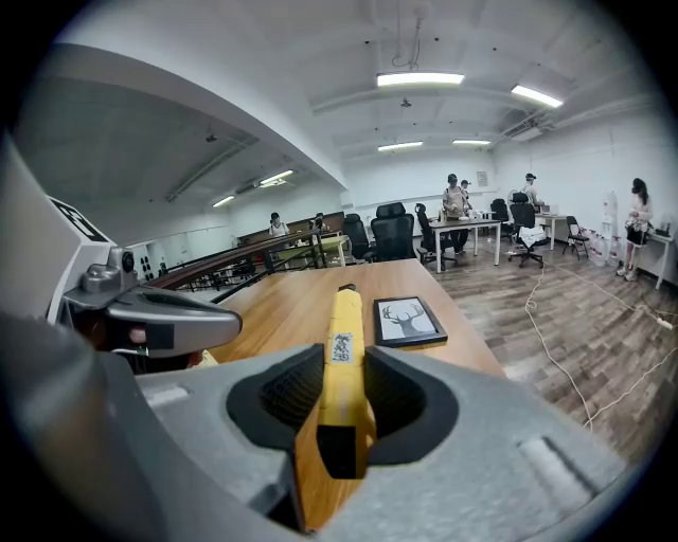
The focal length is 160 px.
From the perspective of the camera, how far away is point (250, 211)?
19.543 ft

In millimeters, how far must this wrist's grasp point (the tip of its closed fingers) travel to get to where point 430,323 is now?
339

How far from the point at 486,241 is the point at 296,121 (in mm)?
5270

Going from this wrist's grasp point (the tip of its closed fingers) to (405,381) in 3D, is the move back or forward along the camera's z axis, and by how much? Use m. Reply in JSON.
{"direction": "back", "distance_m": 0.047}

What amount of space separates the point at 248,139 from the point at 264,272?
3742mm

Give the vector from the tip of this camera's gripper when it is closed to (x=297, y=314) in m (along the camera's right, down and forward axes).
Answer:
(-0.150, 0.112, 0.419)

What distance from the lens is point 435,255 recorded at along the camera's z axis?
299.5 centimetres

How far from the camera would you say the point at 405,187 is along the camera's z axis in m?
4.891

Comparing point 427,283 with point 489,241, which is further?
point 489,241

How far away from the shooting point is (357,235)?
9.594 ft

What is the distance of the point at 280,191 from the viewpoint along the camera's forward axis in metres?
5.573

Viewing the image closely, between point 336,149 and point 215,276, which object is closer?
point 215,276

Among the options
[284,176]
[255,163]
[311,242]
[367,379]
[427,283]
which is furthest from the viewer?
[284,176]

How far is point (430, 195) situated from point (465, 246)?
87.61 inches

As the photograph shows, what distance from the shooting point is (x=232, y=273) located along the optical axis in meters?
3.566

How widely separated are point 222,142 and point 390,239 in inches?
170.70

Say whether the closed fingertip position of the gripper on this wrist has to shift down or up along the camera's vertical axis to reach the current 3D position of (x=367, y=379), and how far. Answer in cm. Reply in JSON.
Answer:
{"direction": "down", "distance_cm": 2.1}

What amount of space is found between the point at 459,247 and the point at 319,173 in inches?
133.88

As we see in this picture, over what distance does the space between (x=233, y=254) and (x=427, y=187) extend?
228.26 inches

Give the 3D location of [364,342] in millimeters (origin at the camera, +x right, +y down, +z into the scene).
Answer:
(51, 176, 349)

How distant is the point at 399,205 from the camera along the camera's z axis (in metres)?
1.818

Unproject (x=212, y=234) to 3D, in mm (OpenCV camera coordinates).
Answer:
(-5418, -1347, 5508)

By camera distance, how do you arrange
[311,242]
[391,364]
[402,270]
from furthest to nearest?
1. [311,242]
2. [402,270]
3. [391,364]

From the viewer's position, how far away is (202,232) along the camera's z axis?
5126 mm

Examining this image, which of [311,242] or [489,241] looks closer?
[311,242]

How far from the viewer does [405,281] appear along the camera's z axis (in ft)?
2.104

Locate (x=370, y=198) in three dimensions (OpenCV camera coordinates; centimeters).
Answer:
(95.0, -238.1, 527.3)
